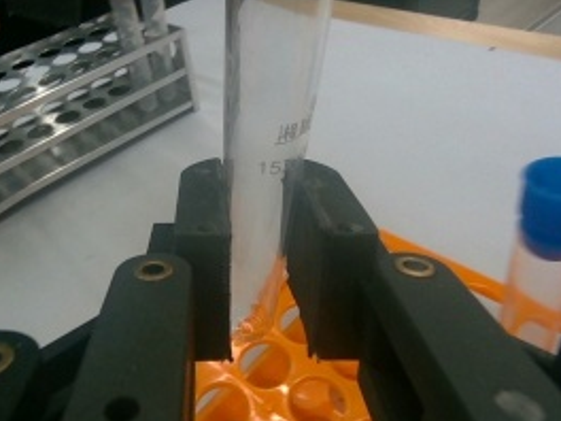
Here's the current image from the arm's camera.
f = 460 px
> delta depth point (449, 241) vs point (277, 351), in centimeters?
Roughly 10.1 cm farther from the camera.
> Length of the straight line joining the open test tube near (279, 109) and point (277, 39), in centimeters?
It's about 1.0 cm.
> Could you work out the distance between point (449, 241) and point (241, 385), in centimeters?
Approximately 16.0 cm.
> Identify whichever of the open test tube near (279, 109) and point (241, 385) lies farther from the camera.
The farther one is point (241, 385).
> How do point (413, 35) and point (432, 181) compare, which is closer to the camera?
That would be point (432, 181).
> distance point (432, 181) and point (277, 351)
In centimeters, please.
Close to 18.5 cm.
> Tell me which of point (277, 39) and point (472, 56) is more distant from the lens.
Point (472, 56), by depth.
> Judging from the image, how far is point (413, 35) from point (472, 56), in centimeters?
I get 7.2 cm.
